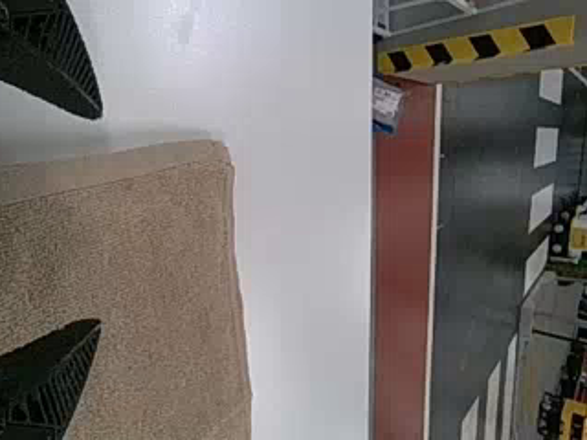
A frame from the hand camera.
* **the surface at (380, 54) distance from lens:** 203.7 centimetres
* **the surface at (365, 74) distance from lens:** 41.5 centimetres
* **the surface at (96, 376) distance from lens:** 21.3 centimetres
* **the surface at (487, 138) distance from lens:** 386.0 centimetres
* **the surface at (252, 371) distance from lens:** 33.3 centimetres
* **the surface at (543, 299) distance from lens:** 679.9 centimetres
